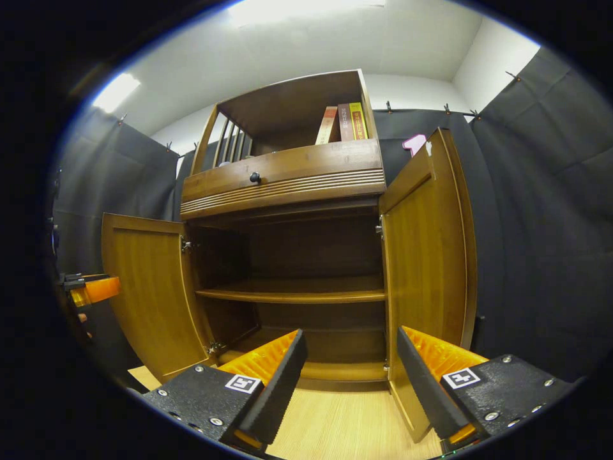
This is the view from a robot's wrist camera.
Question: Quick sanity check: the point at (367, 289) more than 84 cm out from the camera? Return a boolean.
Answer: false

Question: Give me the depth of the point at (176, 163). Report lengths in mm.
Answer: 1232 mm

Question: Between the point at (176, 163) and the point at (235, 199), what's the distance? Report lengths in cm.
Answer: 120.9 cm

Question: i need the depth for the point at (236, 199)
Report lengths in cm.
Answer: 47.6 cm

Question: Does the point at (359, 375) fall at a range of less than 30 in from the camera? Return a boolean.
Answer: true

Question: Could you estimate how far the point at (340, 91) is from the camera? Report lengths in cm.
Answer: 63.6 cm

